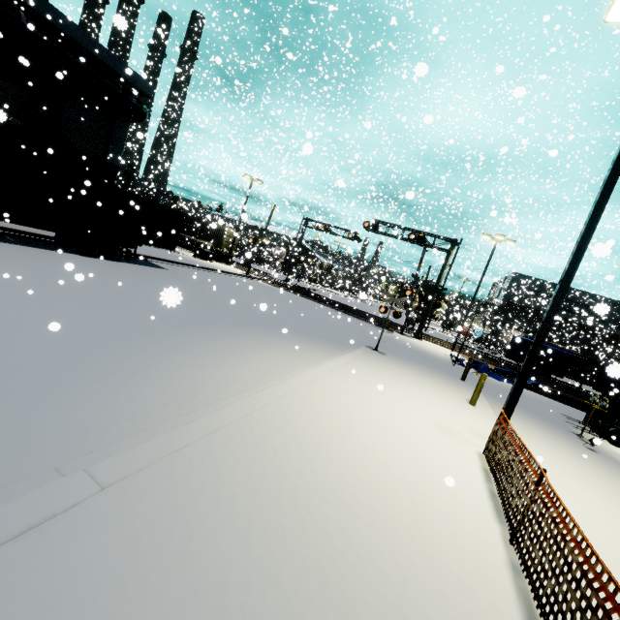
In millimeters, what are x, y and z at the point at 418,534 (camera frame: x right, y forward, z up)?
(1297, 3723, -2693)

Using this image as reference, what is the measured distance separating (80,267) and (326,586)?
1379 cm

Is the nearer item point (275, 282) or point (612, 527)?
point (612, 527)

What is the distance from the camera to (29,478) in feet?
9.79

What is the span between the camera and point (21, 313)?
656 centimetres

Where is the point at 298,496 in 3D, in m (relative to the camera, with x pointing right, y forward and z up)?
(-0.13, 3.66, -2.20)

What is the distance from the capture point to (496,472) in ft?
20.2

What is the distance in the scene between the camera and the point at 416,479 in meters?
4.93

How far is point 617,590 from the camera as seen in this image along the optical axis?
2410 mm

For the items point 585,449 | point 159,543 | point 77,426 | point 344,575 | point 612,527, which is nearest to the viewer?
point 159,543

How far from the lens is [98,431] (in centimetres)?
396

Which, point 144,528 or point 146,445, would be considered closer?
point 144,528

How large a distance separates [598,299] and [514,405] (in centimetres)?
6688

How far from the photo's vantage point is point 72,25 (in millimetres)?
16031

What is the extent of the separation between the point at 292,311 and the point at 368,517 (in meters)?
16.2

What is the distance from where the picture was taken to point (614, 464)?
1010cm

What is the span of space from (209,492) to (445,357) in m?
20.1

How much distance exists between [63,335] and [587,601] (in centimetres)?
832

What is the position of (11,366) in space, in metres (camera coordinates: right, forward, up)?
(-4.51, 4.68, -0.86)

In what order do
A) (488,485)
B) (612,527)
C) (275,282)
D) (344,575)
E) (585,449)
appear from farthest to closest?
1. (275,282)
2. (585,449)
3. (612,527)
4. (488,485)
5. (344,575)

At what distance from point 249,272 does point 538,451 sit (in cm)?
3033

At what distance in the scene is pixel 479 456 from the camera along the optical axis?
6621 millimetres

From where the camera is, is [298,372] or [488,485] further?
[298,372]
